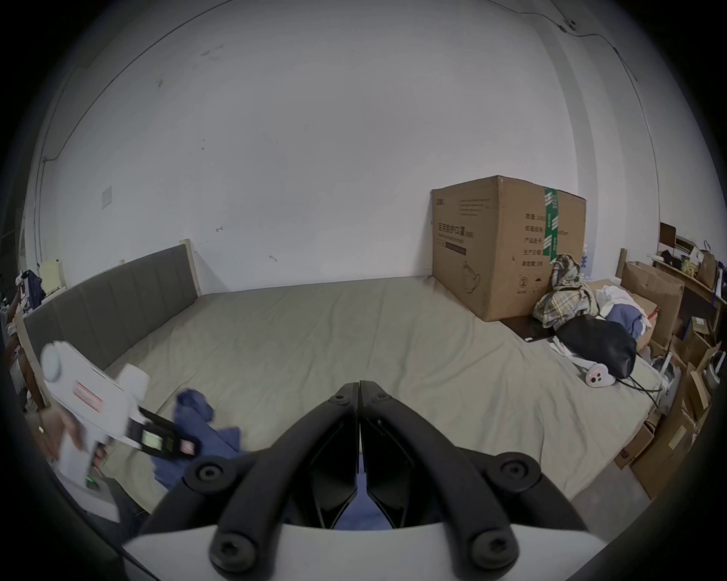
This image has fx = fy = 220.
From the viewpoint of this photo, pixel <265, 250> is 45 in away.
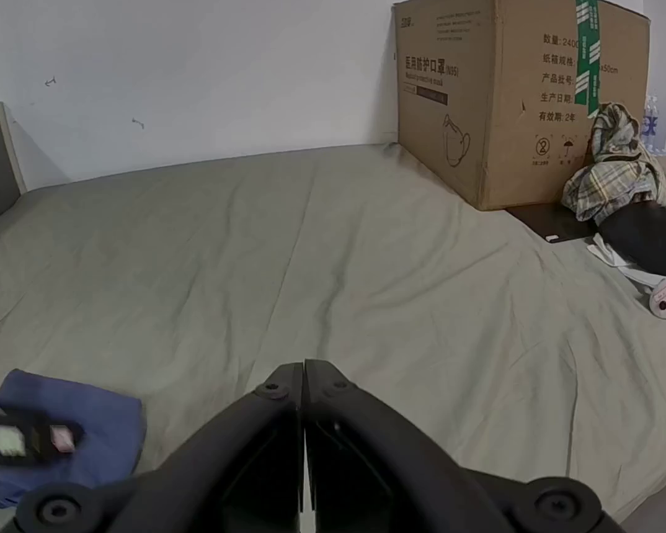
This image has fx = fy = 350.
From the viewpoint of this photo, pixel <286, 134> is 45 in away.
